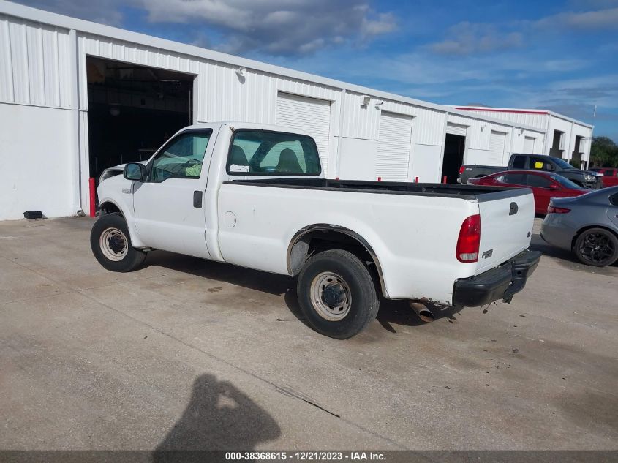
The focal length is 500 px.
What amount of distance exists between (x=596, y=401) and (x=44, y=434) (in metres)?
3.83

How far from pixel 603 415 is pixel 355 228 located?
229 cm

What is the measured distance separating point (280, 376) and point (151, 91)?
2110 cm

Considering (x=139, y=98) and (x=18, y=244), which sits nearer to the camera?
(x=18, y=244)

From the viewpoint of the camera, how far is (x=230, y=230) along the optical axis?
5195mm

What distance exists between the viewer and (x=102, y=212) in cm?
714

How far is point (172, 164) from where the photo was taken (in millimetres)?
5871

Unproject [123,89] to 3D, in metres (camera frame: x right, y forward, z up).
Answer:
(-8.25, 22.03, 6.30)

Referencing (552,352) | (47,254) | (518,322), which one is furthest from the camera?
(47,254)

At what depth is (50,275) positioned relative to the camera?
652 centimetres

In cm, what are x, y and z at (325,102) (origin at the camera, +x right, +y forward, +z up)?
(58, 1788, 464)

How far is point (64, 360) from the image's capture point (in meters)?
4.00

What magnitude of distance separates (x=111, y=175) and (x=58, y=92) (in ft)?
17.6

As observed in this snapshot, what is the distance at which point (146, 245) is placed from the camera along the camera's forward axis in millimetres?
6250

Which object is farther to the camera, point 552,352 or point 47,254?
point 47,254

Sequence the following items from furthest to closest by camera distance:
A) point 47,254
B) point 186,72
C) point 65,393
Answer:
point 186,72, point 47,254, point 65,393

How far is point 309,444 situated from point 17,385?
2.16 m

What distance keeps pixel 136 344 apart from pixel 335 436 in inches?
82.6

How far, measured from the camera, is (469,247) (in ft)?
12.5

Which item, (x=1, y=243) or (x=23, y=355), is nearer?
(x=23, y=355)

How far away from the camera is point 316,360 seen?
165 inches

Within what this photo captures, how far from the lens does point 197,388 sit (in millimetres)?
3625

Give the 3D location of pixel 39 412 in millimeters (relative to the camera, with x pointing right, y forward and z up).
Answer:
(-1756, 3229, -1175)
